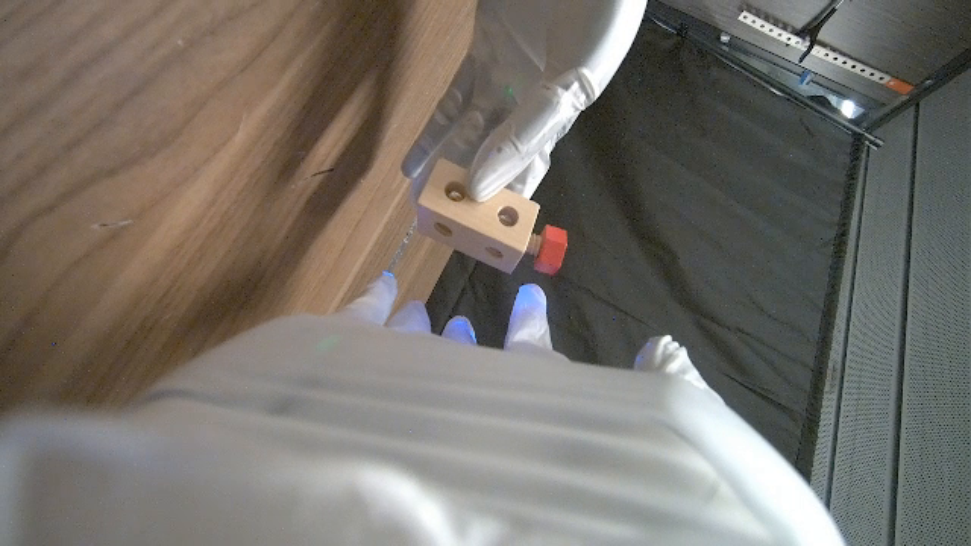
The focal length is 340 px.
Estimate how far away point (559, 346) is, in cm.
66.6
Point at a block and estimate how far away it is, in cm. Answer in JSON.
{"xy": [483, 228], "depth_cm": 18.3}
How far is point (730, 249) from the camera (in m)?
0.762
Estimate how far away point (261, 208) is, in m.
0.191
